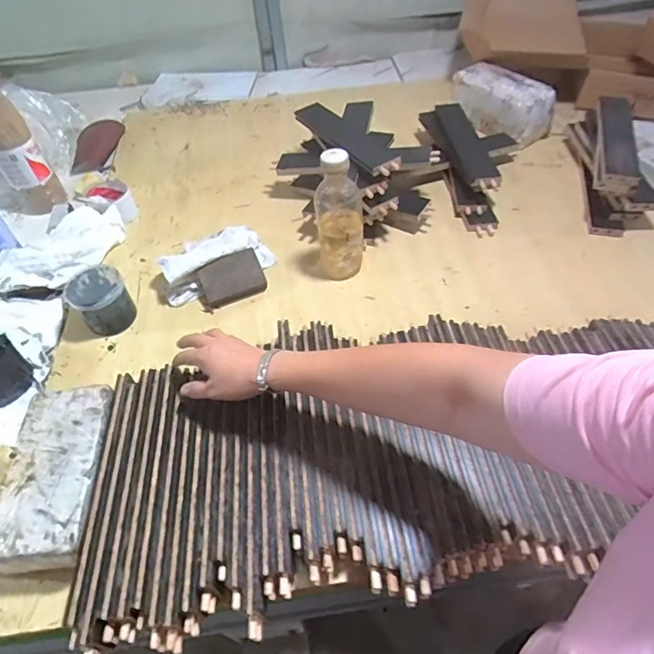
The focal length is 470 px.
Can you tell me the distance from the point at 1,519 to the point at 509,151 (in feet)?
3.463

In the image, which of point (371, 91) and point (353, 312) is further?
point (371, 91)

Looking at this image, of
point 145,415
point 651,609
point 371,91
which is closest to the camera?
point 651,609

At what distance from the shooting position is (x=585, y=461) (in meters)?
0.290

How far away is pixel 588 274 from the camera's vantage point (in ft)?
2.632

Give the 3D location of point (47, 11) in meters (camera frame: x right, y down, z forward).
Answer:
(-0.720, -0.813, 1.207)

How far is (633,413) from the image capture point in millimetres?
256

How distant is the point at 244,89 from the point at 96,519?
1.134 meters

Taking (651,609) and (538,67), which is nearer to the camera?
(651,609)

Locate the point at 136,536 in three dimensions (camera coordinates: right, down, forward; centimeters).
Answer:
(-20.1, 22.0, 49.3)

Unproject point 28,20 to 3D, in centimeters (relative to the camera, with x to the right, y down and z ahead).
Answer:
(-77.6, -79.7, 121.8)

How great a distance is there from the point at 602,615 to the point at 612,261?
0.680 metres

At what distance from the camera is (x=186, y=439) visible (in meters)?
0.560

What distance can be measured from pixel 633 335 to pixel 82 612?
0.720 meters

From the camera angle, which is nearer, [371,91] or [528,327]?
[528,327]

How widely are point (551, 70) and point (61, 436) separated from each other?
1212 mm

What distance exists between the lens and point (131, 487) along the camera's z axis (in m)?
0.525

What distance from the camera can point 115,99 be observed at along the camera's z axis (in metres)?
1.292

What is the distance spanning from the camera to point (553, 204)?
913 mm

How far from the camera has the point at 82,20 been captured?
1.227 metres

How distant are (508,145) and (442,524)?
0.813 m

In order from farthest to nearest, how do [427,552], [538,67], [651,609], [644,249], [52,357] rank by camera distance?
[538,67] → [644,249] → [52,357] → [427,552] → [651,609]

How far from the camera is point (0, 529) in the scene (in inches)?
19.24
